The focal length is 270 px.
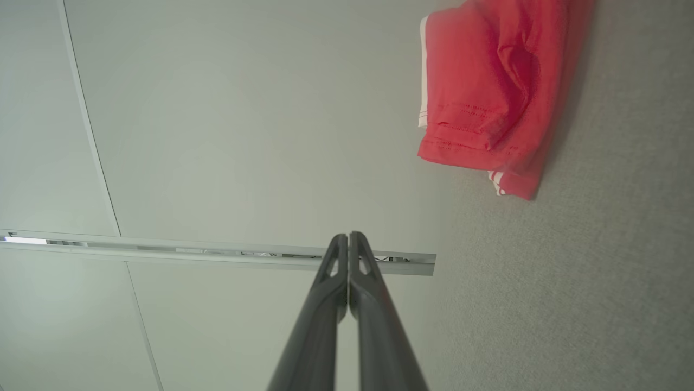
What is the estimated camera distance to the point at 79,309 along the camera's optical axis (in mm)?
870

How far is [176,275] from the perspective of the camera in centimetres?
83.0

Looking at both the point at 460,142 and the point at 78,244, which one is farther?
the point at 78,244

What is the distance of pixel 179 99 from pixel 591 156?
2.760 feet

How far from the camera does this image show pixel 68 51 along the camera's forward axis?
65.8 centimetres

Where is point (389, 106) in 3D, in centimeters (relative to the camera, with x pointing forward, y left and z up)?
(68.0, -10.8, 28.2)

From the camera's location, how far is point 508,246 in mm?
231

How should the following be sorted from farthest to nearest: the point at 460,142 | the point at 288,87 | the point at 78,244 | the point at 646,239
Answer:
the point at 78,244, the point at 288,87, the point at 460,142, the point at 646,239

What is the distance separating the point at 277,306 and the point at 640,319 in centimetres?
83.8

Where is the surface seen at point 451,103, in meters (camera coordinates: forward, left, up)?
(0.240, -0.094, 0.103)

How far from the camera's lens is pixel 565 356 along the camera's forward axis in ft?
0.53

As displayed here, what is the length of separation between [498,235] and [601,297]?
108 mm

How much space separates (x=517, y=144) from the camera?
0.671 ft

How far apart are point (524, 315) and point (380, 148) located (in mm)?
570

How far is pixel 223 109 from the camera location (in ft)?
2.29

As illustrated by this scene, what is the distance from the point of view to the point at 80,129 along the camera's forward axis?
0.71m

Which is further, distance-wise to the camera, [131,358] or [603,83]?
[131,358]

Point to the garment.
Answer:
(487, 92)
